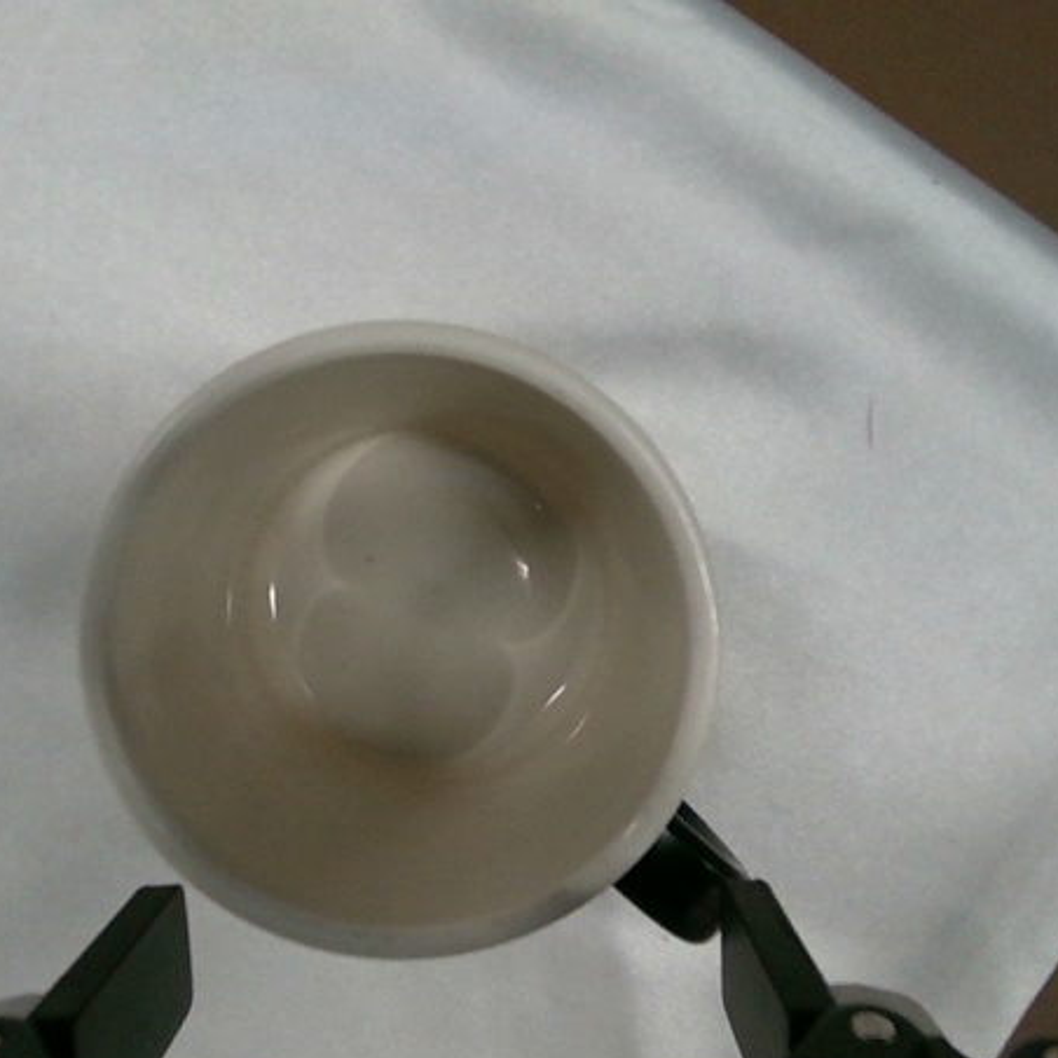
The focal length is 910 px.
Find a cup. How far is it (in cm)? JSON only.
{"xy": [403, 630], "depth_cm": 21.2}
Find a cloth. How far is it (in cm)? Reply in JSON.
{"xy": [970, 473], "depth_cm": 21.9}
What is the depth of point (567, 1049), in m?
0.217
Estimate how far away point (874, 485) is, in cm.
21.8
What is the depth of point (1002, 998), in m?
0.221
